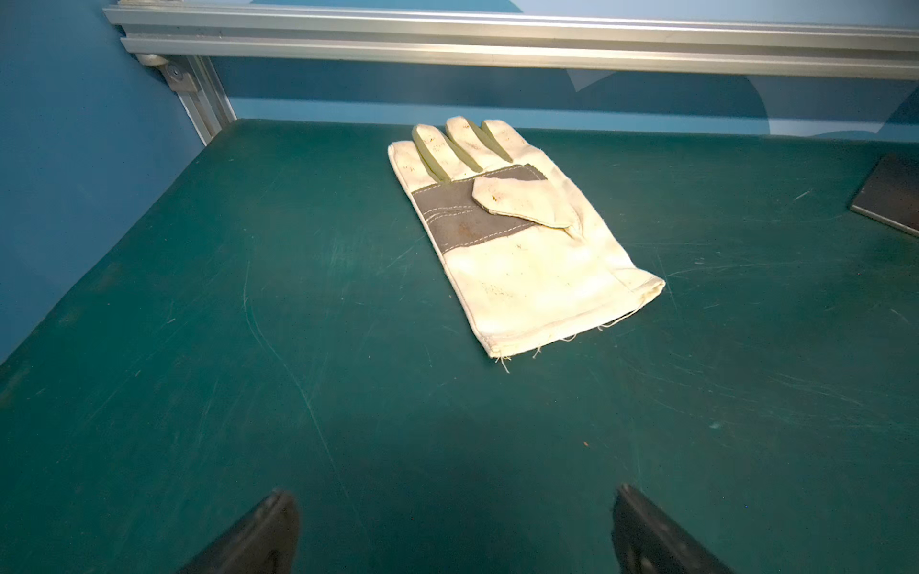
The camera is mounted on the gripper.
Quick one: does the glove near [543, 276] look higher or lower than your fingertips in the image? higher
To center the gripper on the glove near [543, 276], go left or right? right
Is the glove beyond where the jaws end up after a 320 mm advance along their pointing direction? no
